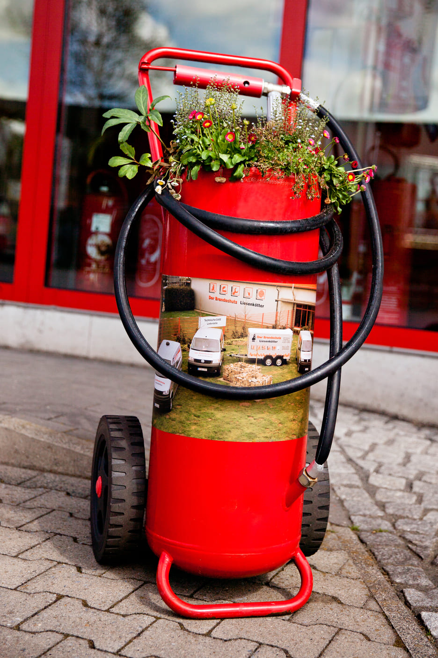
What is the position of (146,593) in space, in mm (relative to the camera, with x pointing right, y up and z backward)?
(-257, -931, -2246)

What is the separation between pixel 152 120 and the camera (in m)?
2.17

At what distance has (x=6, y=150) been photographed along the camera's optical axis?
21.1ft

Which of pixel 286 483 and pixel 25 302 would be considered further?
pixel 25 302

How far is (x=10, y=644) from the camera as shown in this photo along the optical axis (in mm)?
1859

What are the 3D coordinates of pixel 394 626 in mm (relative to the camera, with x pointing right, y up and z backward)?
(603, -1020, -2184)

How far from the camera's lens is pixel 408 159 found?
5.51m

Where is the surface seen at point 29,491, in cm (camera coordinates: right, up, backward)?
(-91, -78, -306)

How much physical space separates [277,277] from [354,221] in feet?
12.5

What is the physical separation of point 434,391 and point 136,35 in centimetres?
425

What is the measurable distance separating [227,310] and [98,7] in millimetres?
5162

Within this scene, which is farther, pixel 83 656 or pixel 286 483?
pixel 286 483

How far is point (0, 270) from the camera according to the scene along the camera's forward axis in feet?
21.1

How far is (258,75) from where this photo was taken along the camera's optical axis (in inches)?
221

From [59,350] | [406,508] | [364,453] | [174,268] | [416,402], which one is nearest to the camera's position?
[174,268]

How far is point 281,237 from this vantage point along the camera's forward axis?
6.91ft

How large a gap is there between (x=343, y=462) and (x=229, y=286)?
227 cm

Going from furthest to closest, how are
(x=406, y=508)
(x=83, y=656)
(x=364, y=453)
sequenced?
(x=364, y=453) > (x=406, y=508) > (x=83, y=656)

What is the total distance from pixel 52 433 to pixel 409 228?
362cm

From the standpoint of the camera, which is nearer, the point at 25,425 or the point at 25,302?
the point at 25,425

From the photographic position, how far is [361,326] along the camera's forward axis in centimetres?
216

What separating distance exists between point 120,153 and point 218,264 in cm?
441

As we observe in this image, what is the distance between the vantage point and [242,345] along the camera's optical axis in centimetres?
207
